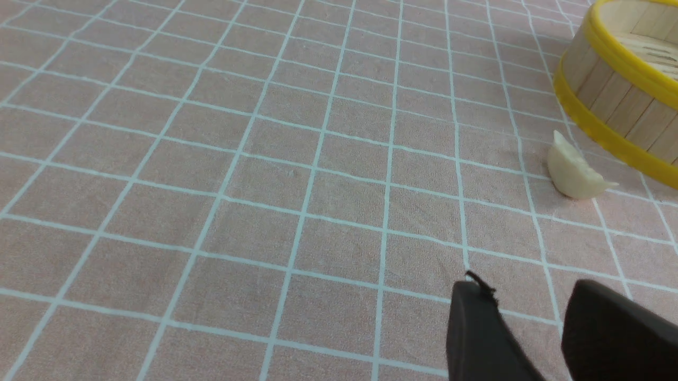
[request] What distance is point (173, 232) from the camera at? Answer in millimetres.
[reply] Around 251mm.
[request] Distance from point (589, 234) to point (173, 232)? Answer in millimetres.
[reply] About 258mm apart.
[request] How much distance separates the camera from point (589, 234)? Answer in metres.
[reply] Maybe 0.314m.
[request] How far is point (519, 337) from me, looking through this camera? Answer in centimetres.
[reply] Close to 24.9cm.
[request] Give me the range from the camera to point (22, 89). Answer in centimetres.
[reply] That's 30.3cm.
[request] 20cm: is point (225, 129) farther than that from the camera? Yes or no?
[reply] Yes
